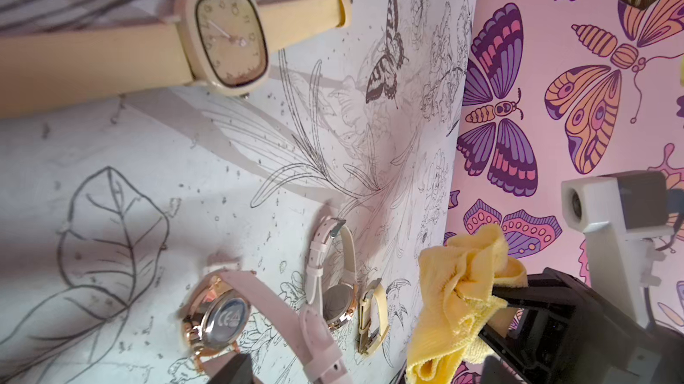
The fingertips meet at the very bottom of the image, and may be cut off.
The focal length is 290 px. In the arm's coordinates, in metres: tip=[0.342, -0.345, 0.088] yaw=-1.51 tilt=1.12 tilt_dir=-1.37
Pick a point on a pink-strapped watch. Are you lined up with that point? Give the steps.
Pink-strapped watch: at (221, 319)
Spot straight below the gripper: (336, 358)
Gap right in the picture: about -0.001 m
Gap up in the picture: about -0.004 m
Picture right, in the arm's axes = (cos(yaw), sin(yaw)) = (cos(-1.51), sin(-1.51)) = (0.061, -0.998)
Picture up, in the arm's axes = (-sin(yaw), cos(yaw)) = (0.998, 0.061)
Move = gap right * picture right + gap up * picture up = -0.001 * (0.061, -0.998) + (-0.004) * (0.998, 0.061) = (-0.004, 0.001) m
Goal = tip + move = (0.342, -0.345) + (-0.004, 0.001) = (0.338, -0.344) m
Length of the move = sqrt((-0.004)^2 + 0.001^2) = 0.004 m
Lined up (within 0.02 m)? 0.004 < 0.02, so yes
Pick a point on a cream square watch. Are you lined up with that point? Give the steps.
Cream square watch: at (230, 36)
Spot straight below the gripper: (336, 358)
Gap right in the picture: about 0.020 m (as if seen from straight overhead; perspective puts the point's pixel left of the landing spot)
Gap up in the picture: about 0.098 m
Picture right, in the arm's axes = (cos(yaw), sin(yaw)) = (cos(-1.51), sin(-1.51)) = (0.061, -0.998)
Picture up, in the arm's axes = (-sin(yaw), cos(yaw)) = (0.998, 0.061)
Move = gap right * picture right + gap up * picture up = 0.020 * (0.061, -0.998) + 0.098 * (0.998, 0.061) = (0.099, -0.014) m
Goal = tip + move = (0.342, -0.345) + (0.099, -0.014) = (0.441, -0.359) m
Length of the move = sqrt(0.099^2 + (-0.014)^2) = 0.100 m
Lined up (within 0.02 m)? 0.100 >= 0.02, so no
